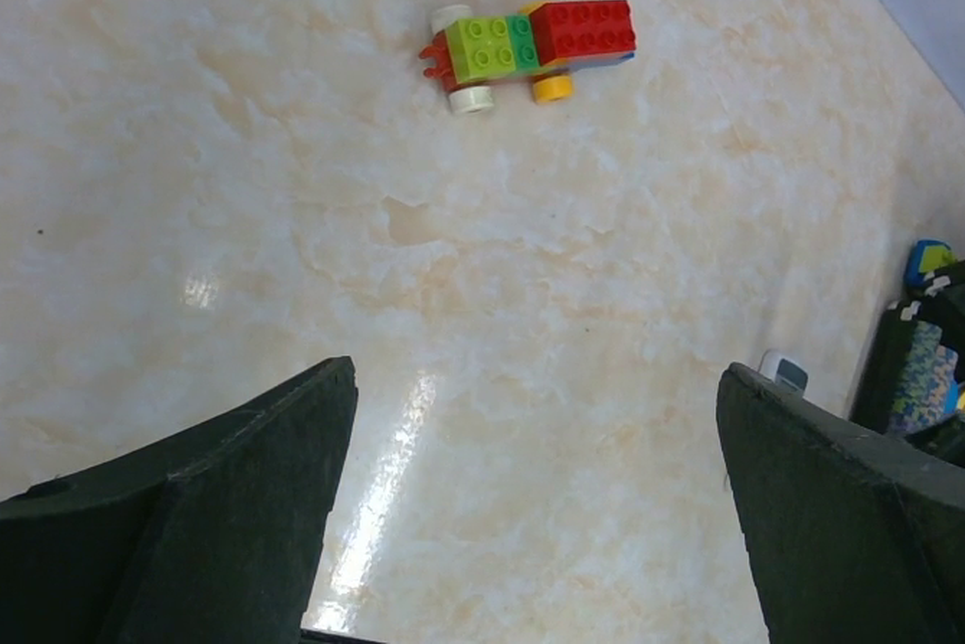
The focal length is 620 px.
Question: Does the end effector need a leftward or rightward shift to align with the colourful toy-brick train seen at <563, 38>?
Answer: That's right.

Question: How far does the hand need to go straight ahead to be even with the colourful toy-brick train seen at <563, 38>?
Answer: 26.5 cm ahead.

